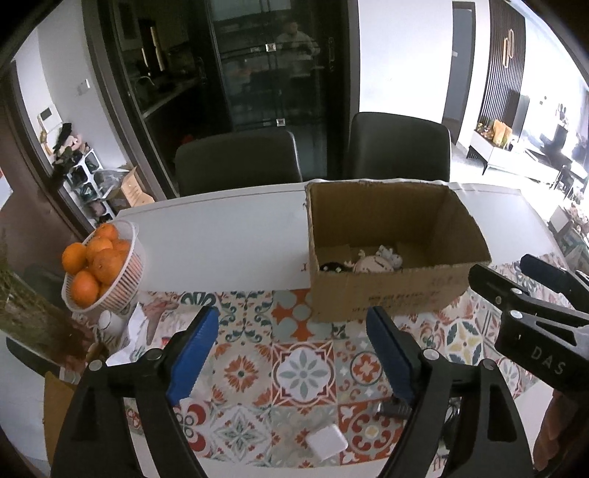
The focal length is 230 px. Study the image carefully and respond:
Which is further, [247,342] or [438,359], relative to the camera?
[247,342]

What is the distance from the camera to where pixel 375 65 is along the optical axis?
85.8 centimetres

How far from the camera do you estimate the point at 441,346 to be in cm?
28.3

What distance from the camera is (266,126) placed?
1.297m

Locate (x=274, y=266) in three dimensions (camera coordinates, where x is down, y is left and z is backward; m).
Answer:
(0.030, 0.031, -0.410)

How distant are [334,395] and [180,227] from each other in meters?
0.481

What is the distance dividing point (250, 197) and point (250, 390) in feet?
1.397

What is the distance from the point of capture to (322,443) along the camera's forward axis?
205 mm

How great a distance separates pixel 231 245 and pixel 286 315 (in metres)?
0.190

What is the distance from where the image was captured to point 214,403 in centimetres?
26.8

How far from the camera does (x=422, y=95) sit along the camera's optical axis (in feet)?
3.155

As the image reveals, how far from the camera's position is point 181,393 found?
0.066 metres

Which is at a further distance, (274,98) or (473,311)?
(274,98)

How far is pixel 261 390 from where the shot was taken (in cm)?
28.0

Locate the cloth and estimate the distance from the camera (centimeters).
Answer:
(302, 368), 29.8 centimeters

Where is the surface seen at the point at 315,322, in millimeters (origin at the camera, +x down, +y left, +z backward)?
(112, -36, -340)

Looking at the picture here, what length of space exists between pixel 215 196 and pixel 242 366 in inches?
16.80

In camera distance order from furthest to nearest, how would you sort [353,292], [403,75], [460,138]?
1. [460,138]
2. [403,75]
3. [353,292]
